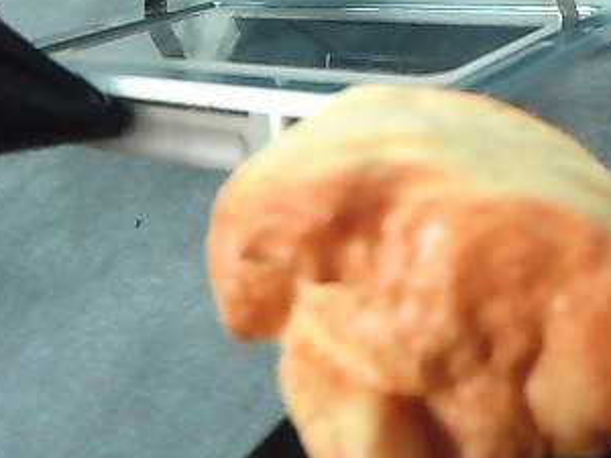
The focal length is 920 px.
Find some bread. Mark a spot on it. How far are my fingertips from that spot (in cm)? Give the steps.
Where the fingertips would meet: at (435, 366), depth ≈ 12.3 cm
Bread: at (459, 281), depth ≈ 7.9 cm
Forward = object depth − fingertip depth = 7.9 − 12.3 = -4.4 cm
Right of the fingertips ≈ 0.2 cm
Down from the fingertips ≈ -1.8 cm
Distance = √(forward² + right² + down²) = √((-4.4)² + 0.2² + (-1.8)²) = 4.8 cm
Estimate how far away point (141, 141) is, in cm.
36.9
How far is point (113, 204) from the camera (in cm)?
55.0
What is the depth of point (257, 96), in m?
0.320
